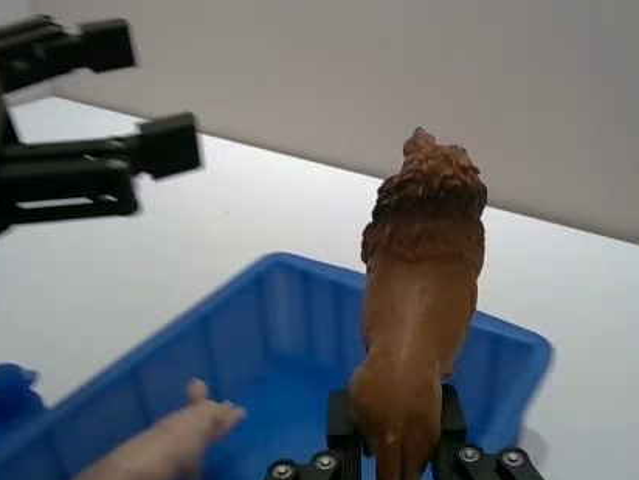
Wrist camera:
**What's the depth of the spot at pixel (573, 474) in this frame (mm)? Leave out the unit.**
310

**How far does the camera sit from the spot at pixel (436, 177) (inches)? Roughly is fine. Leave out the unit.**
6

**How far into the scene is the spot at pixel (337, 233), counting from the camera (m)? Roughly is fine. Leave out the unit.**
0.53

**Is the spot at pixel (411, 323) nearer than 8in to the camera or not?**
yes

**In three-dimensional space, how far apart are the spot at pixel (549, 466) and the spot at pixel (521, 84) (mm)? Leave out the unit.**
317

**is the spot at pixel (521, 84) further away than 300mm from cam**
yes

